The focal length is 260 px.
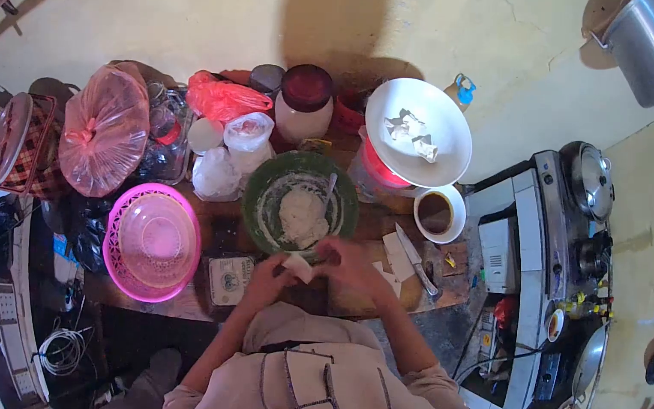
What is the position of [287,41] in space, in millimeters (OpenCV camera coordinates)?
(-85, -362, 502)

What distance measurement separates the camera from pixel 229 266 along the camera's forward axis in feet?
1.740

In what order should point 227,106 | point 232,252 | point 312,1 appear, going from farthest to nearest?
point 232,252 → point 227,106 → point 312,1

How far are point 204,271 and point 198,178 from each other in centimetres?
20.4

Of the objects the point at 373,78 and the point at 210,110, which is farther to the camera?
the point at 373,78

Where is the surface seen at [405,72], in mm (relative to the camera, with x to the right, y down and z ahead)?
(204, -331, 588)

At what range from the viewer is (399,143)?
0.422 m

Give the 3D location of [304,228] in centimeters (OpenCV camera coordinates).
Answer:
(-5.1, 5.5, 60.7)

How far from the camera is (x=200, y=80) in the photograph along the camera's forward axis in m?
0.512

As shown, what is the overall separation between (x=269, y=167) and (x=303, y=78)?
0.690 ft

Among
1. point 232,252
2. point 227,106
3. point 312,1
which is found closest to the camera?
point 312,1

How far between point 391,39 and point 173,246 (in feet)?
2.267

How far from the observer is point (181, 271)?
1.686 feet

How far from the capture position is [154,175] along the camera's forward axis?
0.590 metres

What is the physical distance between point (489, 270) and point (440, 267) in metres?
1.115

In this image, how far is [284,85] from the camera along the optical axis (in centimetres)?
48.9

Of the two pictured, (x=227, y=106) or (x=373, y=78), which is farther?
(x=373, y=78)

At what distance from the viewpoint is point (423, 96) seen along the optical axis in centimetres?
41.3

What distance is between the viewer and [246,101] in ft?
1.635

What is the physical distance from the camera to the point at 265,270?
426 millimetres

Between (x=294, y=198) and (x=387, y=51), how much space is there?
0.412 m

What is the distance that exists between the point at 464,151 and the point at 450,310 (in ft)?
4.224
